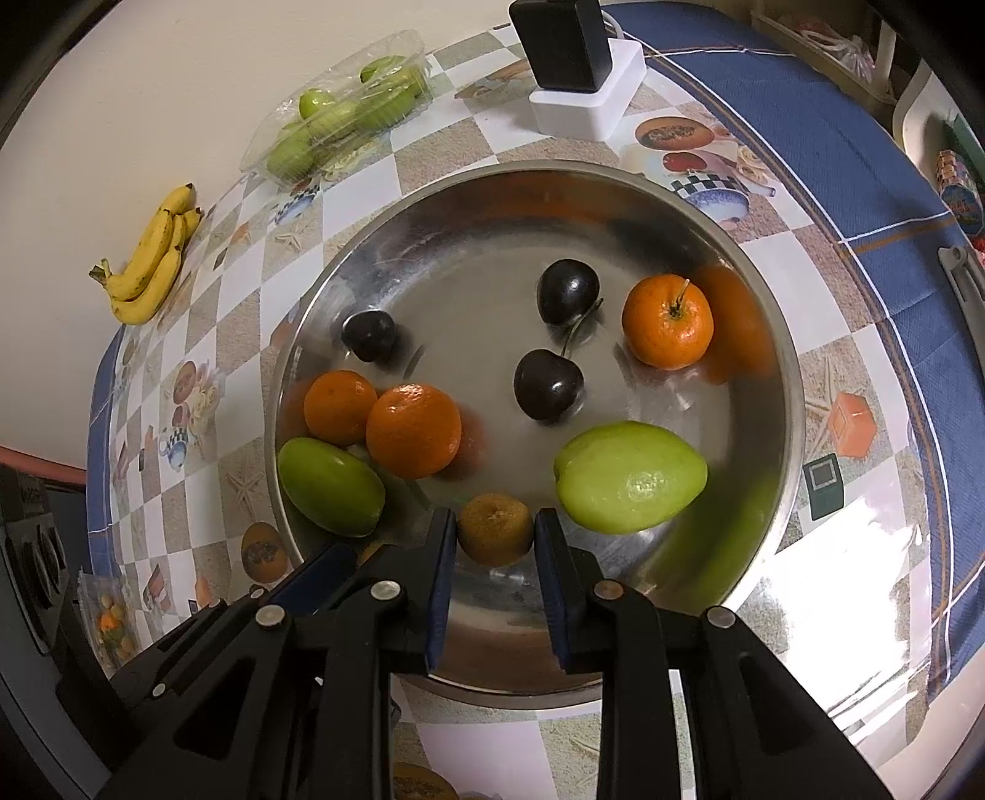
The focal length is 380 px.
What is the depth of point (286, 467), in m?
0.153
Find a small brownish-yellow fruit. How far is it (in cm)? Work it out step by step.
Location: (495, 528)
Edge pixels: (495, 492), (495, 567)
Size in the image = 567 - 492 = 75 px
True size ≈ 2.5 cm
Distance = focal length * true size / size in the image = 380 * 2.5 / 75 = 12.7 cm
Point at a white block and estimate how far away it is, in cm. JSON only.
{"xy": [581, 112], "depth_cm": 15.7}
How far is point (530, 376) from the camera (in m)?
0.144
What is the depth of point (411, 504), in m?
0.172
